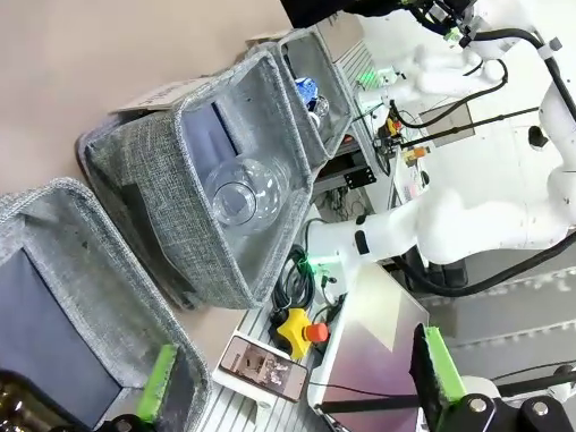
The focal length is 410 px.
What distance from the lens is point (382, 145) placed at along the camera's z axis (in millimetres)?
1995

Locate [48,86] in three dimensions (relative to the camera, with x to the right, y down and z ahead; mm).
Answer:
(-228, -127, 335)

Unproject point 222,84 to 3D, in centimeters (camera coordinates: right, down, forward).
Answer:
(-6.7, -13.8, 41.1)

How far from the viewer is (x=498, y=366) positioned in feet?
8.30

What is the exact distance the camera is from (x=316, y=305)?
38.46 inches

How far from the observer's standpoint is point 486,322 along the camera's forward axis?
286.4 centimetres

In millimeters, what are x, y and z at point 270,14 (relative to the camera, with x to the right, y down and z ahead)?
(-38, -458, 857)

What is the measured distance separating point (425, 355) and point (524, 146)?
3.27 m

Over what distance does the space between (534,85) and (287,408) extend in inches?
113.78

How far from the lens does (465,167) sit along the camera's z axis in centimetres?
303.8

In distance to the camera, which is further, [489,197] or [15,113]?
[489,197]

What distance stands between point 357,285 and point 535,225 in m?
0.53

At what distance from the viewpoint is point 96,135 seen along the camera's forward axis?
37.1cm

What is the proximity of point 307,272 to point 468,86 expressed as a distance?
49.60 inches

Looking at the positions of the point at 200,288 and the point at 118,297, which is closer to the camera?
the point at 118,297

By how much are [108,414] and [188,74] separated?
0.44 m

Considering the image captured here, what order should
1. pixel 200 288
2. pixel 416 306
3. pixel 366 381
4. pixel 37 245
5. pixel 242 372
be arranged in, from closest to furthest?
pixel 37 245 < pixel 200 288 < pixel 242 372 < pixel 366 381 < pixel 416 306

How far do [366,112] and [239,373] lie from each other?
1478 millimetres

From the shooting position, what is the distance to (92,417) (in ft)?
0.96

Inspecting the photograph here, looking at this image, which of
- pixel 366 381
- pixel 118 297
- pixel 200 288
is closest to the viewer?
pixel 118 297

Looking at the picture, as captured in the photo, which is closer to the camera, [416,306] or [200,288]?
[200,288]

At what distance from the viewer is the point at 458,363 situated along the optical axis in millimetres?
2729

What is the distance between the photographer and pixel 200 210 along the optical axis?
339 mm
